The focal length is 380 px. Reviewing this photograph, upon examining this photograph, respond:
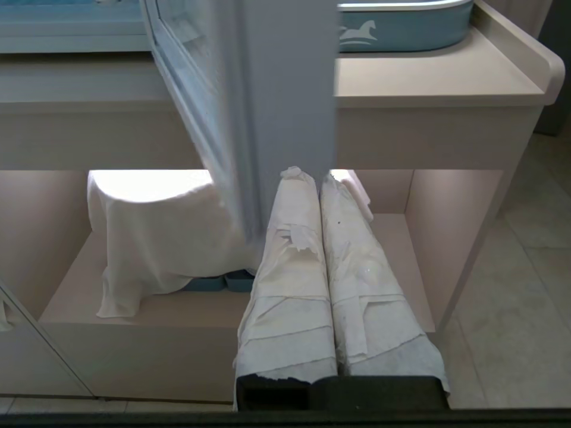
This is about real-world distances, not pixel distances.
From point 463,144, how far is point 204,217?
453mm

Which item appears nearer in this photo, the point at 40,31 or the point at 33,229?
the point at 40,31

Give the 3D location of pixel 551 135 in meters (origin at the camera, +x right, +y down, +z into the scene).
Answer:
(1.295, -0.381, 1.866)

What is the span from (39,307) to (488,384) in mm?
1153

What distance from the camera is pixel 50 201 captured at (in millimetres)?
833

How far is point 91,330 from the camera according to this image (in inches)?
31.96

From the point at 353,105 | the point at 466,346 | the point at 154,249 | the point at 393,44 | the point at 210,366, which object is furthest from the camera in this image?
the point at 466,346

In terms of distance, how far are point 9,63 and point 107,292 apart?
0.484 metres

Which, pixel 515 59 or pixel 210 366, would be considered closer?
pixel 515 59

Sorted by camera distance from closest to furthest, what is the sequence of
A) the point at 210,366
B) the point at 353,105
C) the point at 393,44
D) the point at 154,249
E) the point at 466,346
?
the point at 353,105 → the point at 393,44 → the point at 154,249 → the point at 210,366 → the point at 466,346

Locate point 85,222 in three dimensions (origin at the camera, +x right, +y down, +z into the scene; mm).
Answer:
(-500, 21, 959)

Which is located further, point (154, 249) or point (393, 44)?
point (154, 249)

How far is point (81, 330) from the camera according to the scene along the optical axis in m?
0.814

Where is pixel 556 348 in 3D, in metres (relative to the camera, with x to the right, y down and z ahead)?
(0.808, 0.400, 1.141)

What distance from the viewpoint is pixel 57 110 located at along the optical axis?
0.456 m

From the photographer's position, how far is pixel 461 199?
25.17 inches

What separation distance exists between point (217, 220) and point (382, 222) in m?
0.469

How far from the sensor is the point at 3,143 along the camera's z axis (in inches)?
19.68

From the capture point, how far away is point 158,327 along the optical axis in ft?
2.594

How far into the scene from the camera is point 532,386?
106.7 cm

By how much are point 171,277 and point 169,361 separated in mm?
231

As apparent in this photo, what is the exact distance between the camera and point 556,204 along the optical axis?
154.6 cm

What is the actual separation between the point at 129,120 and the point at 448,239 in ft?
1.824
